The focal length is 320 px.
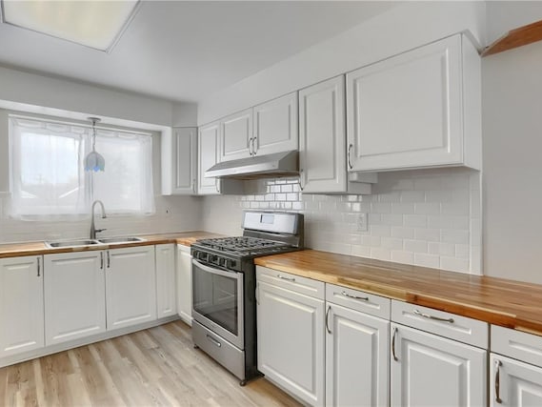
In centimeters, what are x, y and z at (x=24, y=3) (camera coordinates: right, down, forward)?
(-138, -112, 178)

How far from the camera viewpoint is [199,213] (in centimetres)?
421

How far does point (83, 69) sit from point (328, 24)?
6.77 ft

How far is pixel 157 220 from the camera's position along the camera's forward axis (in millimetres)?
3880

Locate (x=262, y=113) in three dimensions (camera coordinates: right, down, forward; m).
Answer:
(-0.07, -0.76, 2.70)

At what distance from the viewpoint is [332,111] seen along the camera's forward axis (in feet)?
6.99

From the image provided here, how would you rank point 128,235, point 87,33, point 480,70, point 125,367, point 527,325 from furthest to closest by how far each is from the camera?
point 128,235, point 125,367, point 87,33, point 480,70, point 527,325

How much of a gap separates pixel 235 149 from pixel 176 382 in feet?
6.48

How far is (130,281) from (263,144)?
6.09 feet

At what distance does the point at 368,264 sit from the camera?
205cm

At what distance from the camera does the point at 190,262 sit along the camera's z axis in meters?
3.05

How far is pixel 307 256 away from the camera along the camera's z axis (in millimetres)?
2335

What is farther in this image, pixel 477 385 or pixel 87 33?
pixel 87 33

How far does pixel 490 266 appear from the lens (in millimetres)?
1719

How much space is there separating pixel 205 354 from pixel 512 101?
280 centimetres

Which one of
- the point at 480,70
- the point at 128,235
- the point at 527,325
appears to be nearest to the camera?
the point at 527,325

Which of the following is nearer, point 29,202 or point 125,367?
point 125,367

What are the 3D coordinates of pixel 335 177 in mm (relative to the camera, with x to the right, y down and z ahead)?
(438, -173, 2131)

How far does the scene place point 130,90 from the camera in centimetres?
322

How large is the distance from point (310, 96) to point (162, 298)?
2475 millimetres

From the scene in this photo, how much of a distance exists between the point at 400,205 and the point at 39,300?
2924 mm

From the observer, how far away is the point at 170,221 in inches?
157

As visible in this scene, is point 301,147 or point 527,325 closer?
point 527,325
